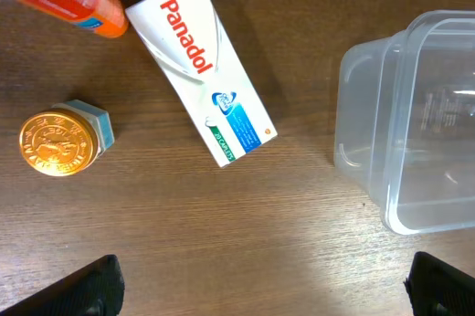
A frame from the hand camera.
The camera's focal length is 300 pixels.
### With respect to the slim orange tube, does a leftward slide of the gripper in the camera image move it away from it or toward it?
Toward it

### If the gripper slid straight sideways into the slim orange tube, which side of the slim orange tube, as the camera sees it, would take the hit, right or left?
Right

